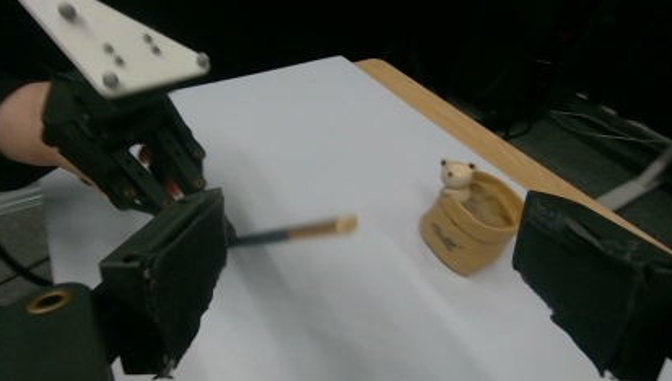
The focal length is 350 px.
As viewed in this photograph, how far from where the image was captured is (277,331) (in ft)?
0.981

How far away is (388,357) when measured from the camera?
0.955 ft

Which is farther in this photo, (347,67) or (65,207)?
(347,67)

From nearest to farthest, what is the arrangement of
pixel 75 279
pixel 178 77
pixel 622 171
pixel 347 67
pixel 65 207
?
pixel 178 77 < pixel 75 279 < pixel 65 207 < pixel 347 67 < pixel 622 171

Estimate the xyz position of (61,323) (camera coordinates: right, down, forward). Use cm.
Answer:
(-4.2, 2.0, 5.3)

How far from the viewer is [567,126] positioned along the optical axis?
1.745 metres

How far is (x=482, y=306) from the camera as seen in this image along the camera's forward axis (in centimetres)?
33.1

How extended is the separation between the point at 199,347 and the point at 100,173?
16.2 centimetres

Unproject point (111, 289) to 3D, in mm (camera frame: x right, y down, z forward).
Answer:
(-39, 17, 61)

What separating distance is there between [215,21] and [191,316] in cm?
113.3

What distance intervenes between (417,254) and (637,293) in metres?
0.314

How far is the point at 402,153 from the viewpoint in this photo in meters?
0.486

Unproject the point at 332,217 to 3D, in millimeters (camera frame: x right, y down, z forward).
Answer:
(-4, 30, 394)

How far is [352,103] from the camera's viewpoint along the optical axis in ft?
1.863

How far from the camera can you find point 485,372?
28.9cm

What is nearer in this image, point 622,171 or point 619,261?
point 619,261

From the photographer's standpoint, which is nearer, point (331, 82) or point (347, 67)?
point (331, 82)

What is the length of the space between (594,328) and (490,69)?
161.7 centimetres

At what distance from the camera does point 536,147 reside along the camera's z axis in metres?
1.611

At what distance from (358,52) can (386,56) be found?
0.143m

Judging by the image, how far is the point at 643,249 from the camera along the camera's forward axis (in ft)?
0.209

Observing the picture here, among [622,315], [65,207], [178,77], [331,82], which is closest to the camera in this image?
[622,315]

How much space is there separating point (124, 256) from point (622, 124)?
2.291 m
